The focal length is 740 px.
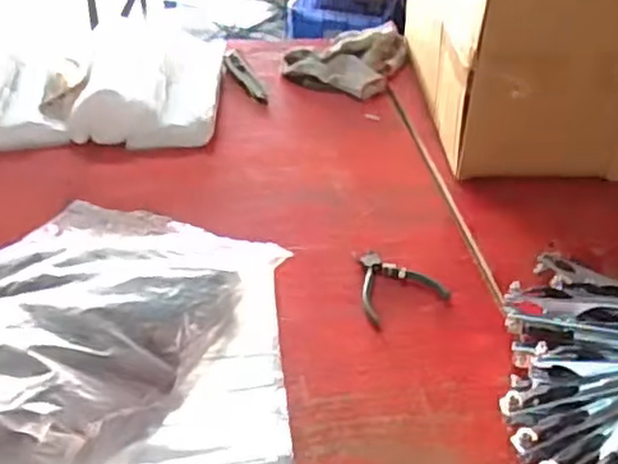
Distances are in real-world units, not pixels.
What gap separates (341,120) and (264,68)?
0.624 ft

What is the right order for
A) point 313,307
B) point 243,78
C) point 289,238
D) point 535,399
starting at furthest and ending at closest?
1. point 243,78
2. point 289,238
3. point 313,307
4. point 535,399

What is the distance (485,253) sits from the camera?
2.696ft

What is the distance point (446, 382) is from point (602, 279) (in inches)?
8.79

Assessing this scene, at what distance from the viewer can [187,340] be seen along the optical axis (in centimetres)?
67.1

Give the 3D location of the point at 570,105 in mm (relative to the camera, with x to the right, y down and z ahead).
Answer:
(319, -154, 889)

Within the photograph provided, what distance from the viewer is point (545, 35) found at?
841mm

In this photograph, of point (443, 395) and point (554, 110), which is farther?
point (554, 110)

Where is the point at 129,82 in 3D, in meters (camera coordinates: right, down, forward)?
(-0.241, -0.201, 0.993)

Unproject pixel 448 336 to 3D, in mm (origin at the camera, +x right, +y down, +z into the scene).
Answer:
(138, 103, 724)

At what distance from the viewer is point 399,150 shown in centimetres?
100.1

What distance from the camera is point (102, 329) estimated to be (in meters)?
0.645

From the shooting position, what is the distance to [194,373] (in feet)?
2.288

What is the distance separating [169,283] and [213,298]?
0.045m

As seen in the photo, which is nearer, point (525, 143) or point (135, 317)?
point (135, 317)

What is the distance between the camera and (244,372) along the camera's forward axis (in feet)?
2.267

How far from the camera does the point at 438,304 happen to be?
76.1cm

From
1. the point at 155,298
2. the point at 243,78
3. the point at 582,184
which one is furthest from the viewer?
the point at 243,78

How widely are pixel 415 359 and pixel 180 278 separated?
23.8 centimetres

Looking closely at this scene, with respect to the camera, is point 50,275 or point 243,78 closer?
point 50,275

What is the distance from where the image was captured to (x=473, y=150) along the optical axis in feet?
2.970

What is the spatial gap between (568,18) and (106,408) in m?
0.644

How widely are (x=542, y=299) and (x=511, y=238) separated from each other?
0.113 m
